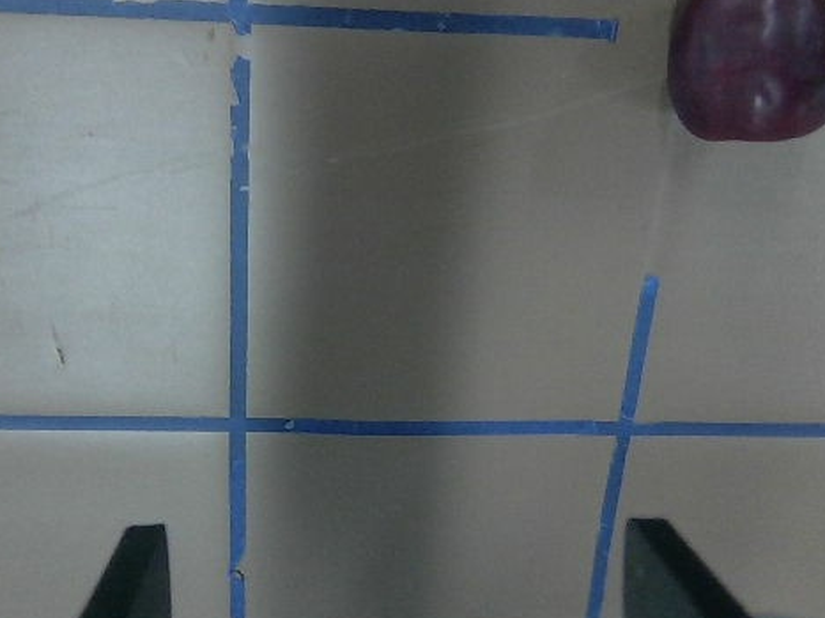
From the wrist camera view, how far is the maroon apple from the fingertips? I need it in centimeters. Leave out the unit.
33.5
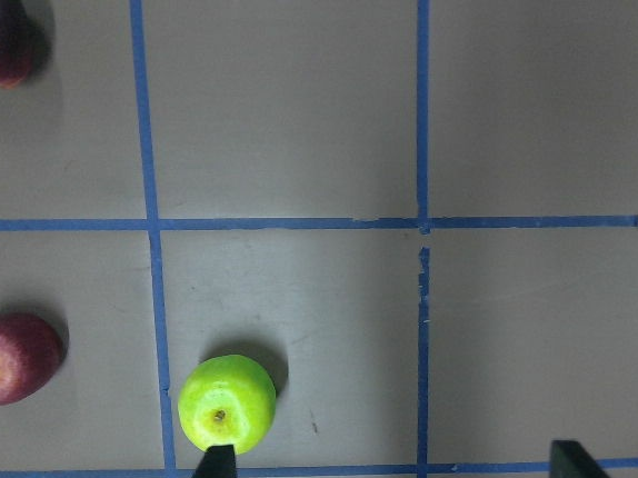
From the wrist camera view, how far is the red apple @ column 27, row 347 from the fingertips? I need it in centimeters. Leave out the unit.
38.7
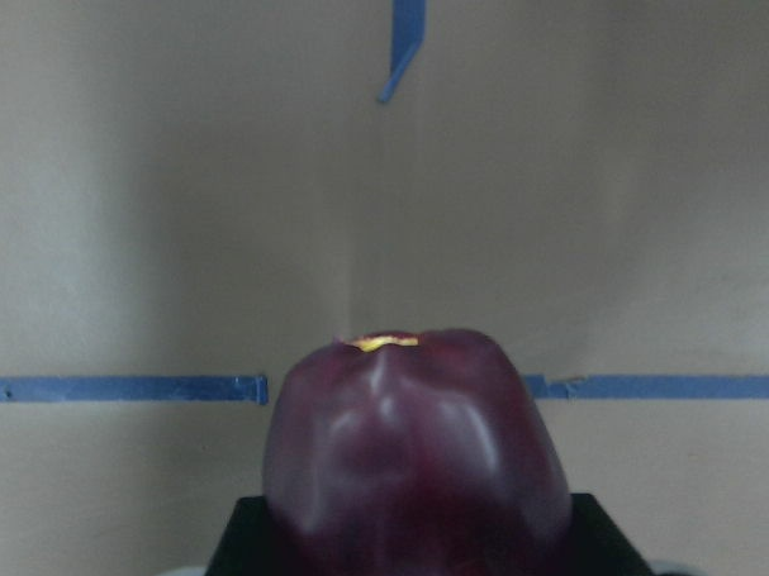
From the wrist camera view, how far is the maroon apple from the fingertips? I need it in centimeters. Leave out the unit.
3.6
